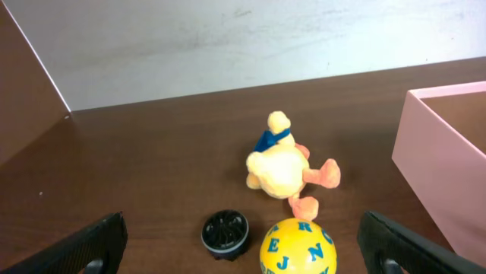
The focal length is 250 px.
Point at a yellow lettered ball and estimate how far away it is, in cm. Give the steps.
Position in the image: (298, 250)
Endpoints: (261, 246), (334, 246)
Span in pixels = 334 - 261 = 73 px
Real span ≈ 6.4 cm
Depth = focal length × real span / span in pixels = 250 × 6.4 / 73 = 21.9 cm
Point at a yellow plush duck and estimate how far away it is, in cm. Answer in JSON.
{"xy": [277, 164], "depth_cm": 28.9}
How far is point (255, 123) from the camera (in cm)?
47.6
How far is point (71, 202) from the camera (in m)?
0.374
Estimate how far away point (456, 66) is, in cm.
53.8
